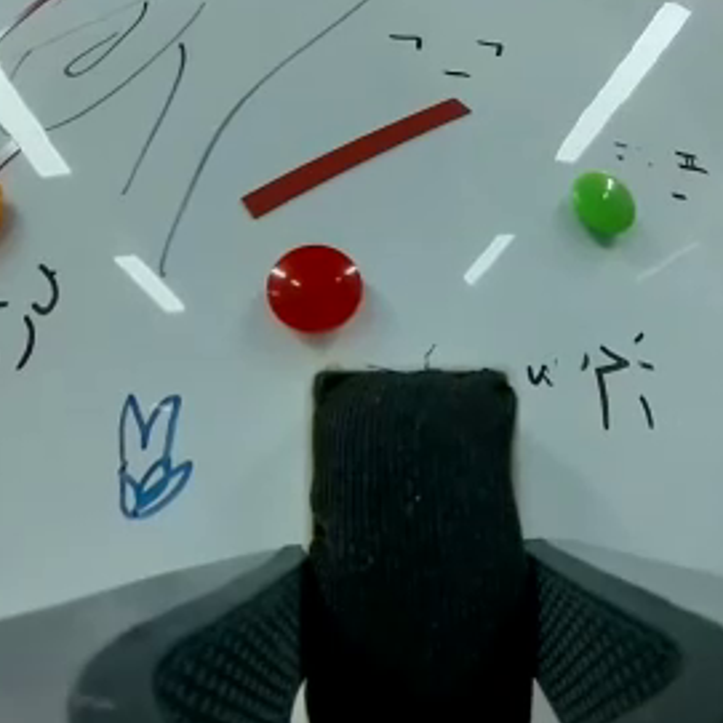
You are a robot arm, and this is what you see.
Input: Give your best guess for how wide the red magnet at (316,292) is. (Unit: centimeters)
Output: 2.9 cm
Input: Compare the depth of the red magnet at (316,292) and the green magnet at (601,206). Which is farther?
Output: The green magnet
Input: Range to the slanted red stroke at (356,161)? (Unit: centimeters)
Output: 14.5 cm
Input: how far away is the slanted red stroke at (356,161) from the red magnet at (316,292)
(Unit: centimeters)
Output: 6.1 cm
